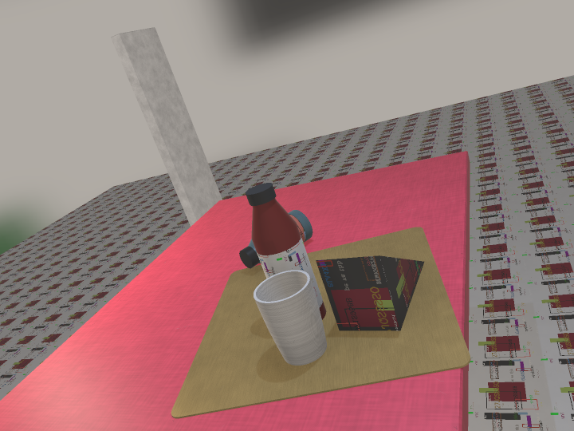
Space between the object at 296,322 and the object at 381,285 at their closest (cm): 1.3
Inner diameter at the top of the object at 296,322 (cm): 5.4
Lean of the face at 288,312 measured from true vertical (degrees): 2
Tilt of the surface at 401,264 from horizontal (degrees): 90
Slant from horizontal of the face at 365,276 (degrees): 90
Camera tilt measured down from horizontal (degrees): 19
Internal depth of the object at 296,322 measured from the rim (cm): 7.1
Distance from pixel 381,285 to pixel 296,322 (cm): 9.0
